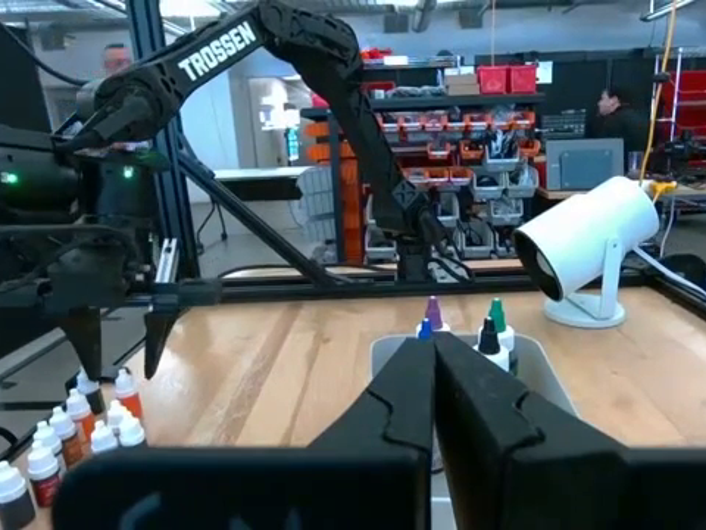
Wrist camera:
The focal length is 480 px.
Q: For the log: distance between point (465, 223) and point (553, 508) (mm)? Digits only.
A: 2385
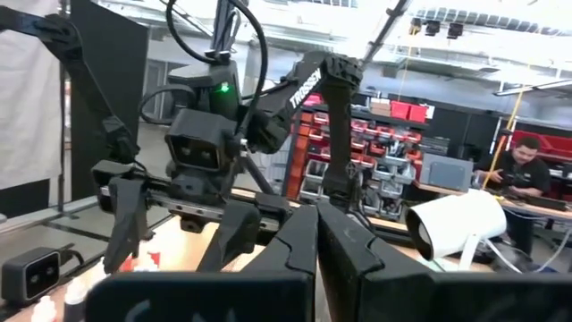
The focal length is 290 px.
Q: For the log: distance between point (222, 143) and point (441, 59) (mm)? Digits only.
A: 4404
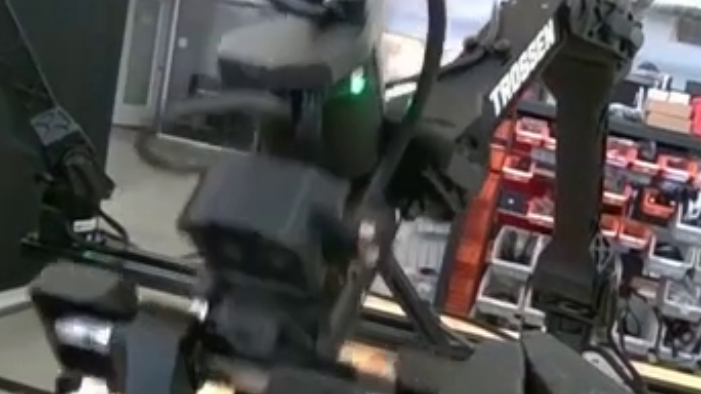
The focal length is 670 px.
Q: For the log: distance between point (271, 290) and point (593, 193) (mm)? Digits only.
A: 439
